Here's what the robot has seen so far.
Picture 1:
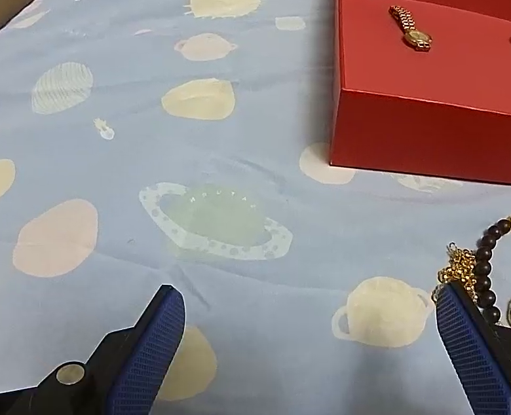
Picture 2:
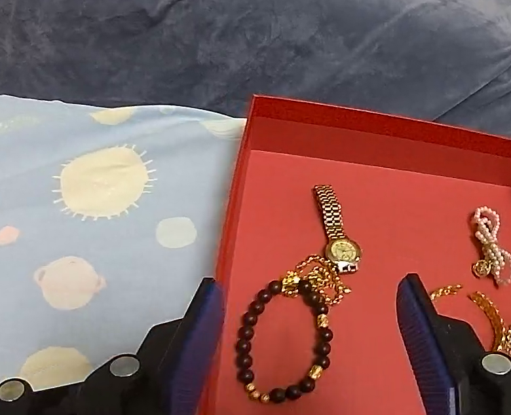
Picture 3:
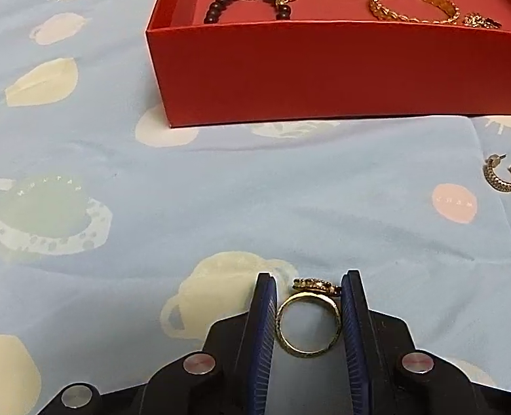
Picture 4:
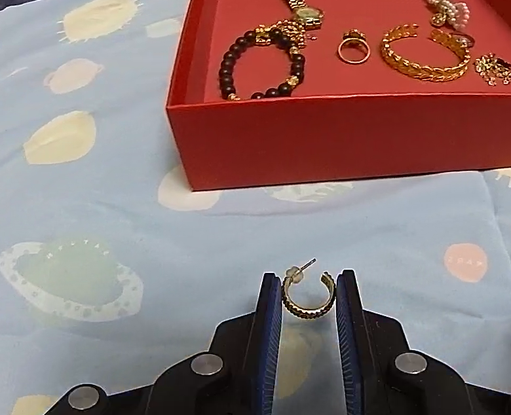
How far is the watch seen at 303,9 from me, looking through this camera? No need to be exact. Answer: 0.26 m.
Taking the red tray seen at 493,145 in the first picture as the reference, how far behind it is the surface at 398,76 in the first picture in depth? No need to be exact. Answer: 0.08 m.
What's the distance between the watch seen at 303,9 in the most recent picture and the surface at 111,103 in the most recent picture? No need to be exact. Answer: 0.15 m.
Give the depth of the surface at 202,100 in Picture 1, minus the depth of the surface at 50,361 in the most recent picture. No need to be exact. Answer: 0.10 m.
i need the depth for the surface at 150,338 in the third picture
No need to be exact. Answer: 0.12 m.
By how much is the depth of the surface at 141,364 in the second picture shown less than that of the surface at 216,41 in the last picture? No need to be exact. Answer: 0.17 m.
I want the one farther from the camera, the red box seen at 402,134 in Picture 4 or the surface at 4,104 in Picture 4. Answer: The surface at 4,104 in Picture 4.
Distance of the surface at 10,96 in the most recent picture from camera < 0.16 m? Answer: No.
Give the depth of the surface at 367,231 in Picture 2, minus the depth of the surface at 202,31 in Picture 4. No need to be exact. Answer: 0.04 m.
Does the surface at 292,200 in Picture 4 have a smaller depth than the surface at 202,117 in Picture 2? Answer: Yes.
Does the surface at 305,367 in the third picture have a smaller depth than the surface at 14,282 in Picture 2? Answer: Yes.
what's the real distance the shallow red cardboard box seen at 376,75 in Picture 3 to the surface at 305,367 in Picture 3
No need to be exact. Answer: 0.11 m.
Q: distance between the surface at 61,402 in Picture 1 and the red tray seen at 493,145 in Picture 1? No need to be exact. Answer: 0.20 m.
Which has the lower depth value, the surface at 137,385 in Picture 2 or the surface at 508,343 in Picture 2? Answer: The surface at 137,385 in Picture 2.
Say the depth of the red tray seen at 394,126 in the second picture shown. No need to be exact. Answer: 0.28 m.
